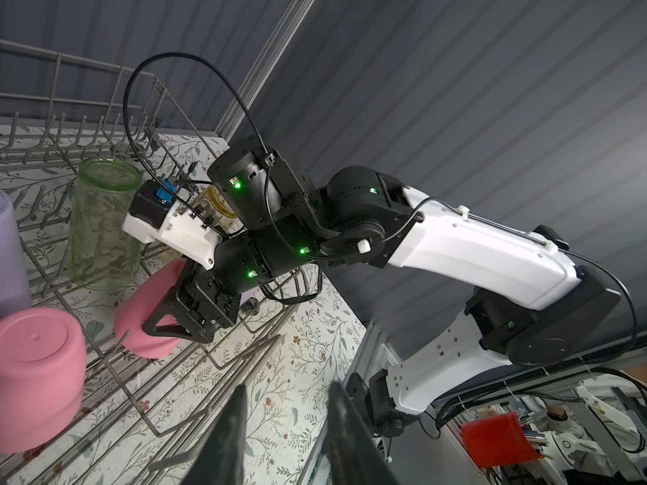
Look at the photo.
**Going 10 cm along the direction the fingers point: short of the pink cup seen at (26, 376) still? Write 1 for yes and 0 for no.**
0

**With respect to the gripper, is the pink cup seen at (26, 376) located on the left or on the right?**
left

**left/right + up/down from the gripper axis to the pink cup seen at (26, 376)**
left by 18.9 cm / down by 8.2 cm

